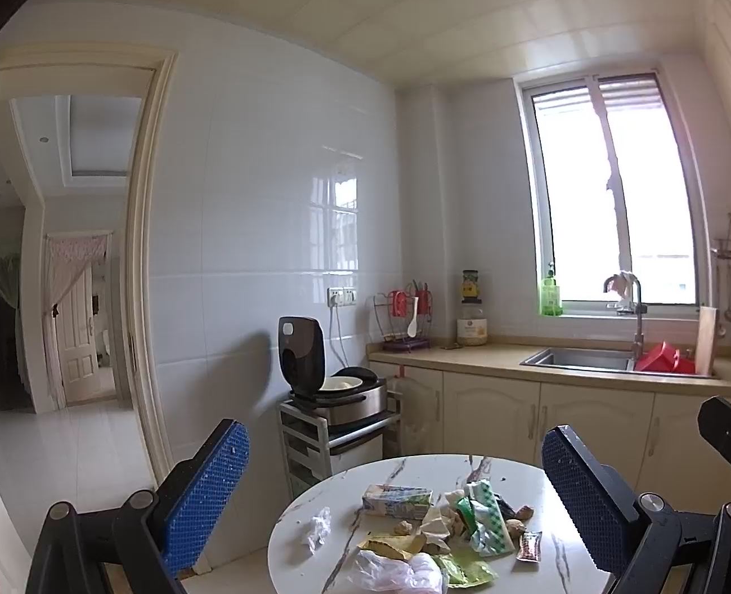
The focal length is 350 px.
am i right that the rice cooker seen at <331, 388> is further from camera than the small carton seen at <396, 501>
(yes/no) yes
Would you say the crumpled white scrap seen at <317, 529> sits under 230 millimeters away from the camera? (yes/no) no
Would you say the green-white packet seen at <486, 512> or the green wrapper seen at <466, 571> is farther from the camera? It's the green-white packet.
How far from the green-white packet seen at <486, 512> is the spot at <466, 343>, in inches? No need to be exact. Approximately 54 inches.
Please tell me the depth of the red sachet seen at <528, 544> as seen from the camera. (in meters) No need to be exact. It's about 0.37 meters away.
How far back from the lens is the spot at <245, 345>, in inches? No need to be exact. About 49 inches from the camera.
